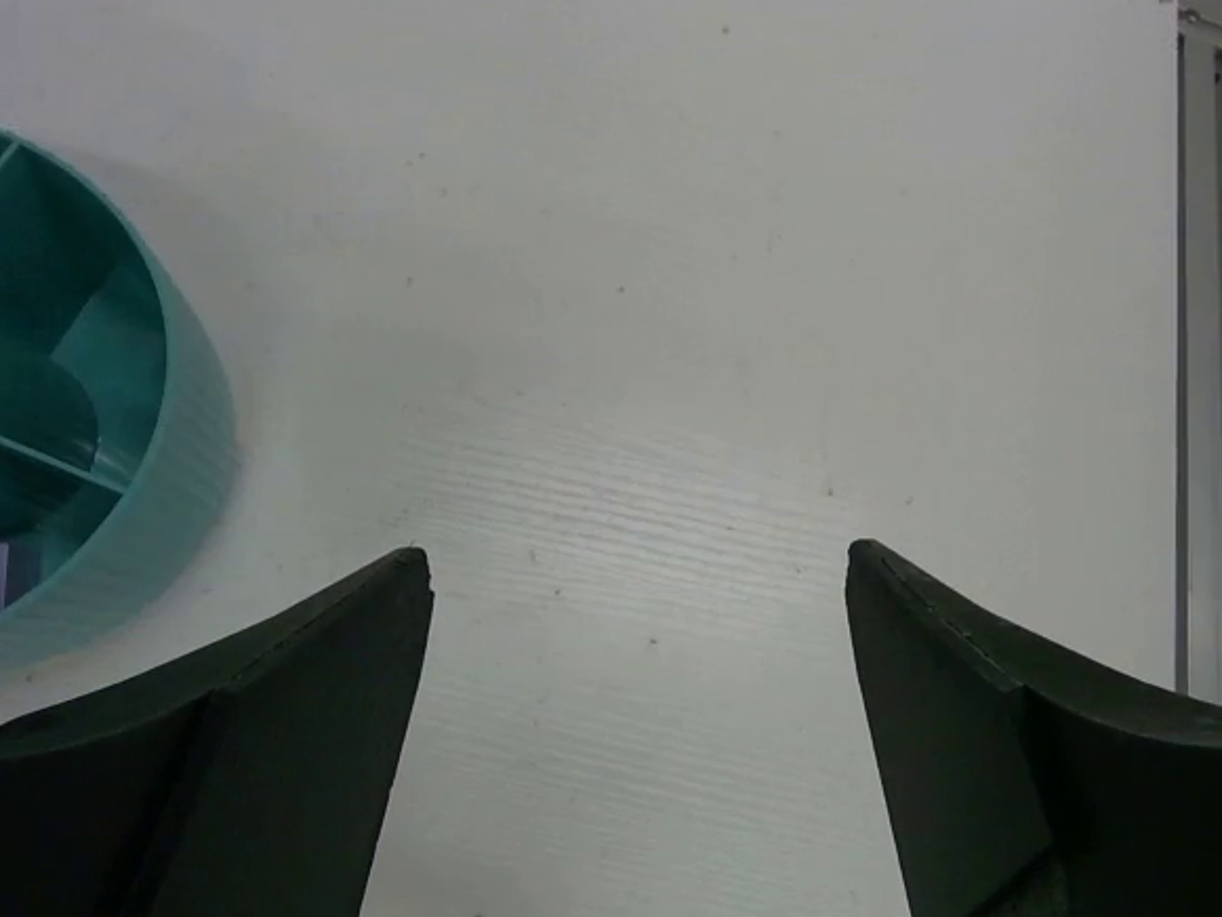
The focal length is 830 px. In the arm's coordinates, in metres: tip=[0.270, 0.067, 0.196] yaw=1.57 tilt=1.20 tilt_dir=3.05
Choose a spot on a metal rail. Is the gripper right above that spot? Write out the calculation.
Metal rail: at (1206, 322)
Going straight down, the gripper lands at: (550, 647)
Offset right in the picture: about 0.348 m
Offset up in the picture: about 0.175 m
Picture right, in the arm's axes = (cos(yaw), sin(yaw)) = (cos(1.57), sin(1.57)) = (0.001, 1.000)
Picture up, in the arm's axes = (-sin(yaw), cos(yaw)) = (-1.000, 0.001)
Move = offset right * picture right + offset up * picture up = 0.348 * (0.001, 1.000) + 0.175 * (-1.000, 0.001) = (-0.175, 0.348) m
Target = tip + move = (0.270, 0.067) + (-0.175, 0.348) = (0.095, 0.415) m
Distance to move = sqrt((-0.175)^2 + 0.348^2) = 0.390 m
Lined up (within 0.02 m)? 0.390 >= 0.02, so no
